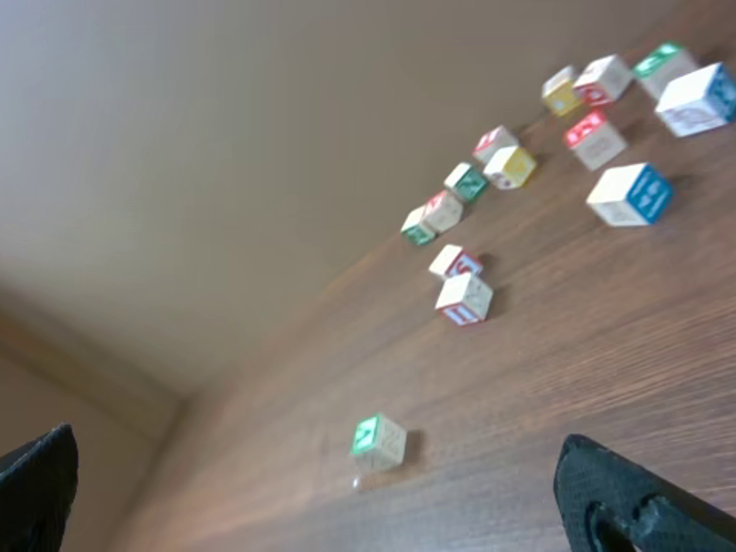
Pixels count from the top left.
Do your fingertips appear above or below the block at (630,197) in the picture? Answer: below
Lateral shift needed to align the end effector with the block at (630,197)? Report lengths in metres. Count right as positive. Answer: 0.199
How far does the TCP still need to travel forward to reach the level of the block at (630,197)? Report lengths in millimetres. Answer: 238
